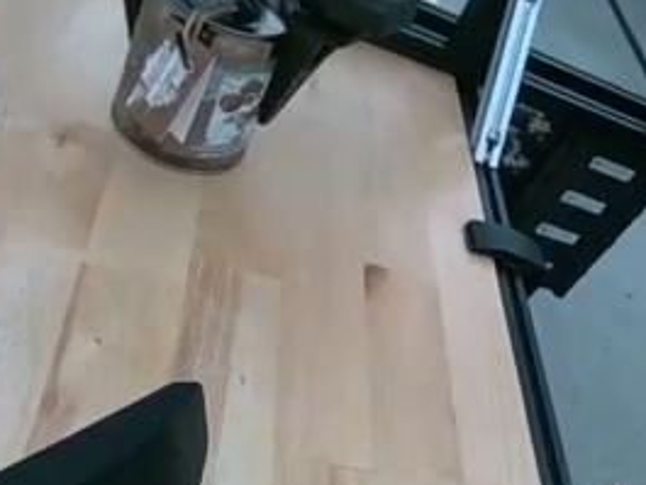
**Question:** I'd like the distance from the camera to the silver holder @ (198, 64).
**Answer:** About 394 mm.

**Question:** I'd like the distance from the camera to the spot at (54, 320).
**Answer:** About 338 mm.

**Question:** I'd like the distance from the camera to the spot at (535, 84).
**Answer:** About 653 mm.

